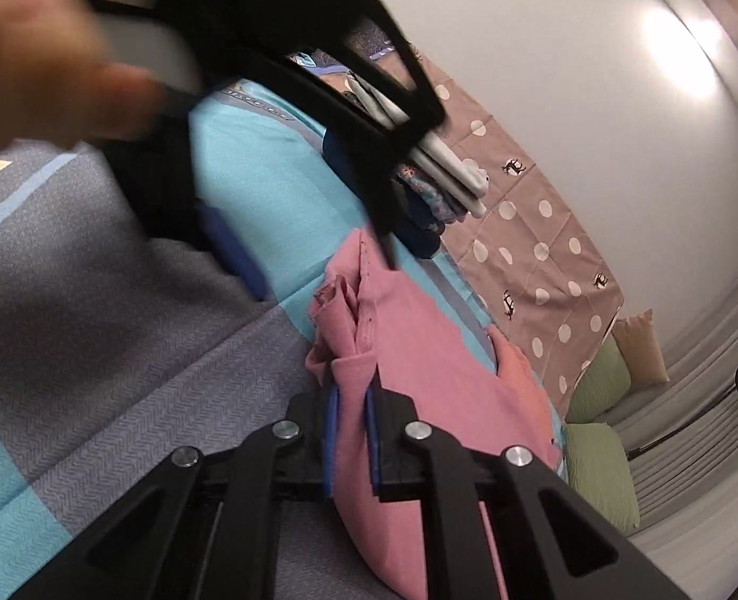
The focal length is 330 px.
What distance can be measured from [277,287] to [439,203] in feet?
0.756

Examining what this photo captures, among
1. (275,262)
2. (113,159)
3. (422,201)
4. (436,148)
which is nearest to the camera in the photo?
(113,159)

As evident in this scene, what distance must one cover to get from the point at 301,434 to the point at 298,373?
92 mm

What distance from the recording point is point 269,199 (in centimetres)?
24.3

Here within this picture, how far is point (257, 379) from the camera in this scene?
14.5 centimetres

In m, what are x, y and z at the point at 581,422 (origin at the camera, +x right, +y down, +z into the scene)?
(0.933, 0.539, 1.137)

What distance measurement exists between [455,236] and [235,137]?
67.6 centimetres

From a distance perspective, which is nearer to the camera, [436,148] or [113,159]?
[113,159]

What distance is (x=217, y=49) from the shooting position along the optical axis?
63mm

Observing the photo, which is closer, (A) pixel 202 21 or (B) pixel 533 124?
(A) pixel 202 21

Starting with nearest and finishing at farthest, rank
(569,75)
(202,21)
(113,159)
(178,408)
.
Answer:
(202,21) → (113,159) → (178,408) → (569,75)

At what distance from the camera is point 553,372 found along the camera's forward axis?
967 millimetres

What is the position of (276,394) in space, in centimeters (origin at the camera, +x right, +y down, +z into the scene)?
(-4.4, 4.6, 14.8)

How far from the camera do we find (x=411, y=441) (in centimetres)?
7.5

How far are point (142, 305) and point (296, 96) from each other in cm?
10.7

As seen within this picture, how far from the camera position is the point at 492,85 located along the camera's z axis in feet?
3.478

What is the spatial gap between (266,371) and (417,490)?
0.106 meters

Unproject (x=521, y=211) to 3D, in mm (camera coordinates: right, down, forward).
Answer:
(553, -308, 1059)

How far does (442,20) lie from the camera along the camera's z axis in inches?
39.64

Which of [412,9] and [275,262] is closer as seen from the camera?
[275,262]

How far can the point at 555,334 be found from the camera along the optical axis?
3.344 feet

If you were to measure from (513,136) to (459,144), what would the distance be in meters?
0.288

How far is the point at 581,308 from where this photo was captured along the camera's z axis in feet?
3.476
